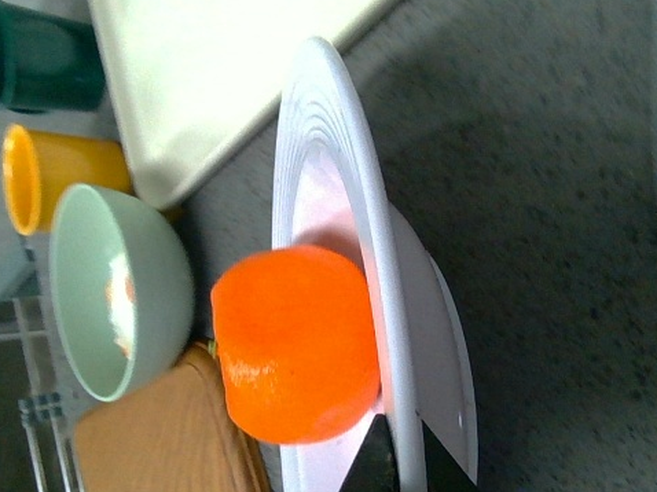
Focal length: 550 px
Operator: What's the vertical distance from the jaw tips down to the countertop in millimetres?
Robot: 100 mm
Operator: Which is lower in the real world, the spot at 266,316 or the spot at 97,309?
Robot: the spot at 97,309
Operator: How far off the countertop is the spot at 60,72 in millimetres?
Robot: 30 mm
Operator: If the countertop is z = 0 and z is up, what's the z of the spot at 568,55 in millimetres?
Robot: 0 mm
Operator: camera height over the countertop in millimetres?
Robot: 172 mm
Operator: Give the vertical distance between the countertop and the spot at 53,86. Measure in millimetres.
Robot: 33 mm
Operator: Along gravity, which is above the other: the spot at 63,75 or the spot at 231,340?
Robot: the spot at 231,340
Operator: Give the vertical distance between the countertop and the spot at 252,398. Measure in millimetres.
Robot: 85 mm
